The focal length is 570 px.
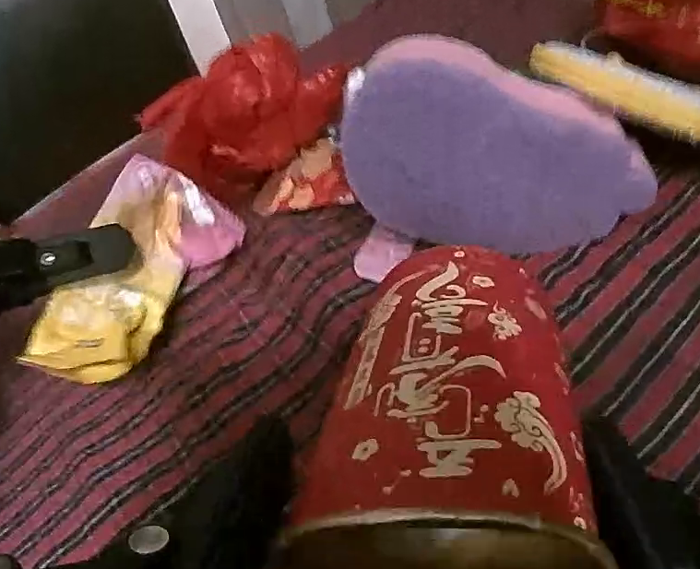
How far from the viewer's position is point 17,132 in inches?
75.90

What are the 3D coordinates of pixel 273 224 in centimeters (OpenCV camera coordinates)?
(-3.8, -2.9, 27.5)

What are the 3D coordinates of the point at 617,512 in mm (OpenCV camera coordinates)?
(42, 37, 79)

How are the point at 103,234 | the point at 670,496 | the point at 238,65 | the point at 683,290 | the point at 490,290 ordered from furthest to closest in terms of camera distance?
the point at 238,65, the point at 103,234, the point at 683,290, the point at 490,290, the point at 670,496

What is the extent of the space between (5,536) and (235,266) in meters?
0.166

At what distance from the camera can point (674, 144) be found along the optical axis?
22.4 centimetres

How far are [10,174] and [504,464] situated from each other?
7.981 ft

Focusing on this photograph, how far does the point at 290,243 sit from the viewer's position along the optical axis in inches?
10.18

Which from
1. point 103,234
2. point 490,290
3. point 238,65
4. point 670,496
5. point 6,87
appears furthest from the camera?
point 6,87

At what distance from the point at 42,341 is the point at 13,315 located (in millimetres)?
139

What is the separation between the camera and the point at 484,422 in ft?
0.287

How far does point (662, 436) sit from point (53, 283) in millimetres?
216

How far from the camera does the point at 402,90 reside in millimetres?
174

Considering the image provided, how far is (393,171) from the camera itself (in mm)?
193

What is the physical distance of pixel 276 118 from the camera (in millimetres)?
263

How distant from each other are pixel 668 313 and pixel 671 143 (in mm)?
107

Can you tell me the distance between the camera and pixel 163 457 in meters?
0.196

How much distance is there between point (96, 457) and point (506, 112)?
0.661 feet

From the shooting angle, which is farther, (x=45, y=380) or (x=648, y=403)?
(x=45, y=380)

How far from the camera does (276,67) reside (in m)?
0.248

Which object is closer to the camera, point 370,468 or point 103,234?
point 370,468

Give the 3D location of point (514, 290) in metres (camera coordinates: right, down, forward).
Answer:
(0.037, 0.002, 0.126)

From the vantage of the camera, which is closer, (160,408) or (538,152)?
(538,152)
